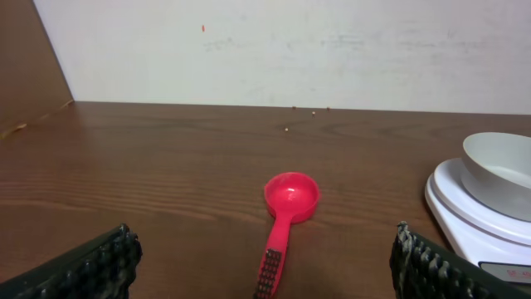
Is the claim 'the white scale at (x=487, y=236) is not on the right side of the photo' correct?
(A) no
(B) yes
Answer: (A)
To set a cup down as far from the white scale at (x=487, y=236) as possible, which side of the image should it go on, right or left?
(A) left
(B) right
Answer: (A)
Suppose the picture is rotated 270 degrees counterclockwise. Is the bowl at (x=496, y=158) then in the top or bottom half?
(A) top
(B) bottom
Answer: (B)
